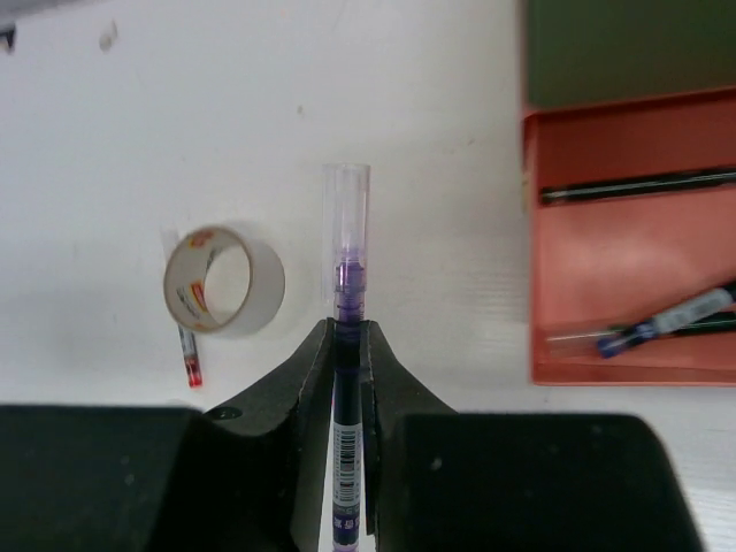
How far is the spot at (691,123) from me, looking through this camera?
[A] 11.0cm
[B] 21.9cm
B
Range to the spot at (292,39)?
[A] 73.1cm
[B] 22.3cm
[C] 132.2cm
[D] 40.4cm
D
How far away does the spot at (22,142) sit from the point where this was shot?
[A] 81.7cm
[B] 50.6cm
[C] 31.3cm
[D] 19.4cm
B
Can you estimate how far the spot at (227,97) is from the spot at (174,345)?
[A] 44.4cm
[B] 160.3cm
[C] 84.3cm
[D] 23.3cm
D
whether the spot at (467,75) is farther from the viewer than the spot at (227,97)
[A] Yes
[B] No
B
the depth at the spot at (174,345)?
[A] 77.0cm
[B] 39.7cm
B
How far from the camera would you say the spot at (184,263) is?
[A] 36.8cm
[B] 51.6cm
A
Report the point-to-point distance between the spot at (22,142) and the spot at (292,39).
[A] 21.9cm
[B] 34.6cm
B
